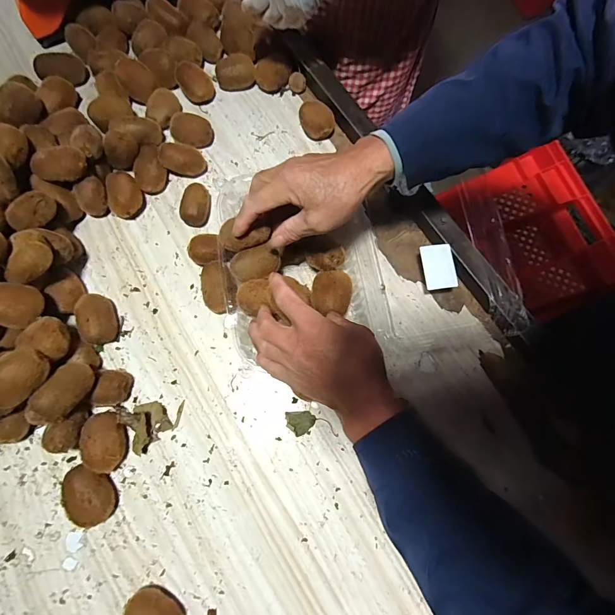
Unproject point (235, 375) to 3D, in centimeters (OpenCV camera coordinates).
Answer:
(-9.3, 8.8, 45.7)

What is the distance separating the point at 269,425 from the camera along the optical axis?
1.446ft

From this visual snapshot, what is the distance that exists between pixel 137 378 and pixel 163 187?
0.915 feet

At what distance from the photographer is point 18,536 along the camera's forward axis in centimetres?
41.5

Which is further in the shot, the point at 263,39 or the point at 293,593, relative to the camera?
the point at 263,39

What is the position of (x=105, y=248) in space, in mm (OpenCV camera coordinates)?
(-289, -84, 505)

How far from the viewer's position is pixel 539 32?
0.29m

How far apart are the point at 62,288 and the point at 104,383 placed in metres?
0.14

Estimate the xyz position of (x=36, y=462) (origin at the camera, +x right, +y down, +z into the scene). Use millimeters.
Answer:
(-333, 191, 434)

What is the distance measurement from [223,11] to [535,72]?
0.52 m

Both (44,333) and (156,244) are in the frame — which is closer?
(44,333)

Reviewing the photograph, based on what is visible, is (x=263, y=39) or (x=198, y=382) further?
(x=263, y=39)

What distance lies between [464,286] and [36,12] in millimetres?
785

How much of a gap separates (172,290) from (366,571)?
42.4 cm

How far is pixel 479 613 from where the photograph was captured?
0.763ft

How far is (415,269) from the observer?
0.50 meters

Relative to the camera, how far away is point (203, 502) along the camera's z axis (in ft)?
1.37

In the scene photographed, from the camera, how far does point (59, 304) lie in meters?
0.45

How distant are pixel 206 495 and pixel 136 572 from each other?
110 millimetres

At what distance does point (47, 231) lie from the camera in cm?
43.9

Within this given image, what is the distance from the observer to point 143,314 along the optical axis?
479 millimetres
